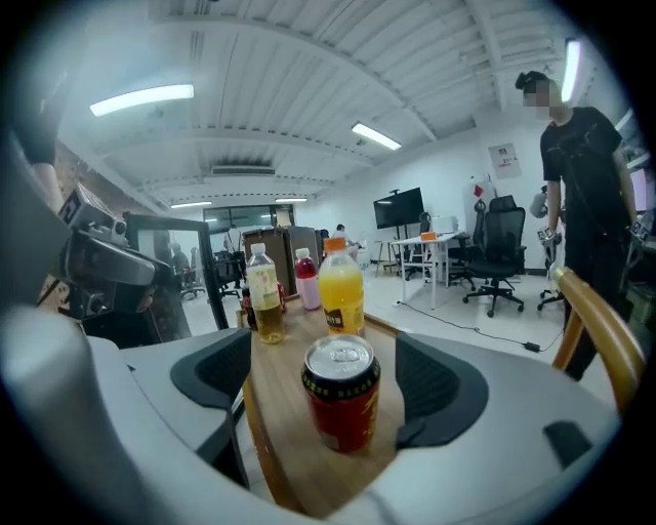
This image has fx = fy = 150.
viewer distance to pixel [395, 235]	3.65 meters
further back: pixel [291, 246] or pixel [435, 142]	pixel [435, 142]
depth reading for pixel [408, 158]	3.04 meters
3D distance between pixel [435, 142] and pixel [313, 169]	3.19 meters
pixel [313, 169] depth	4.10 meters
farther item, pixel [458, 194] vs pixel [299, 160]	pixel [299, 160]
